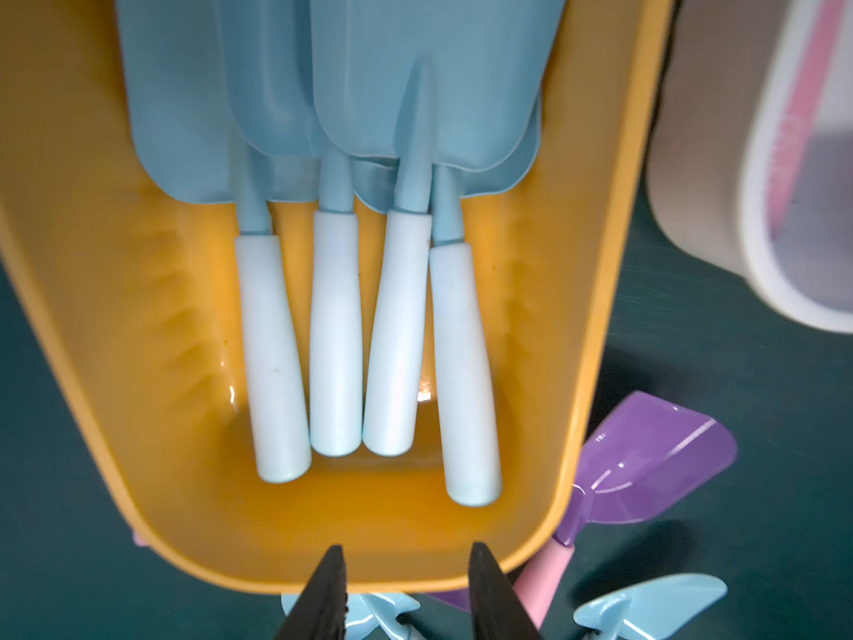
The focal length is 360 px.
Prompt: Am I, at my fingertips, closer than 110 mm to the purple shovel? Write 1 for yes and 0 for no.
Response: 0

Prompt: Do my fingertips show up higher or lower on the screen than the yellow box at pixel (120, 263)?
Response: lower

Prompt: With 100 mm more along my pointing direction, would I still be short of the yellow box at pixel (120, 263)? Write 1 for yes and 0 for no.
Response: 0

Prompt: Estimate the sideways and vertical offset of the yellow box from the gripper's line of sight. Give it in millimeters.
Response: left: 103 mm / up: 52 mm

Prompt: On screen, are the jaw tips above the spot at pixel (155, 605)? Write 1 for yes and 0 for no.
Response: 1

